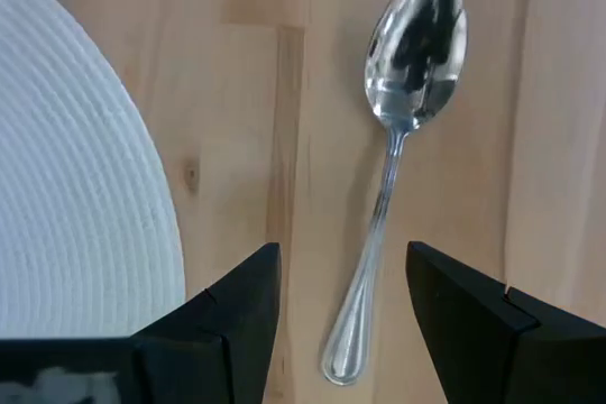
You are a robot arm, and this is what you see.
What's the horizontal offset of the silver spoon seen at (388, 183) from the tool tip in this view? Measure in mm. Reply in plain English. 21mm to the right or so.
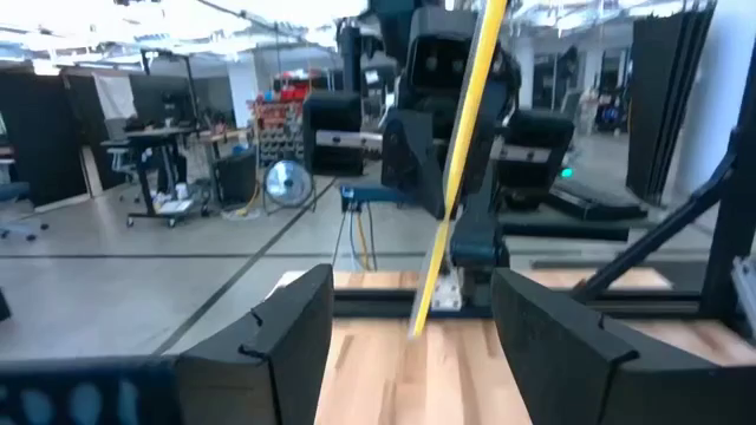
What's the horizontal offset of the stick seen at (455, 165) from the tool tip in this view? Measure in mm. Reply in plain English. 29mm to the right or so.
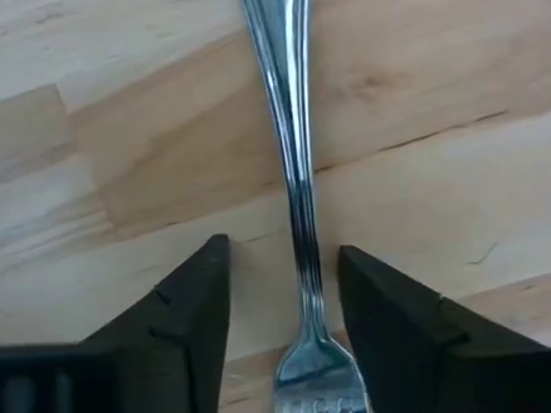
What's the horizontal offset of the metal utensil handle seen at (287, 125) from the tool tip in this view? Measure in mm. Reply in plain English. 1mm to the left or so.
